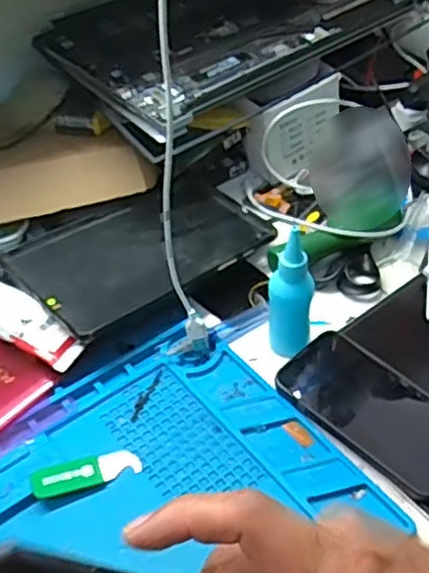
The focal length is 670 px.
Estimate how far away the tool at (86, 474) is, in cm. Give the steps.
Opposite edges: (30, 488), (140, 459)
Physical size parallel to the image plane ≈ 7.8 cm
Size in pixels = sqrt((140 - 30)^2 + (488 - 459)^2) = 114 px
Depth = focal length * physical size / size in pixels = 670 * 7.8 / 114 = 45.8 cm
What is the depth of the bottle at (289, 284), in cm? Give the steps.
Opposite edges: (292, 228), (292, 357)
Physical size parallel to the image plane ≈ 10.1 cm
Size in pixels = 357 - 228 = 129 px
Depth = focal length * physical size / size in pixels = 670 * 10.1 / 129 = 52.5 cm
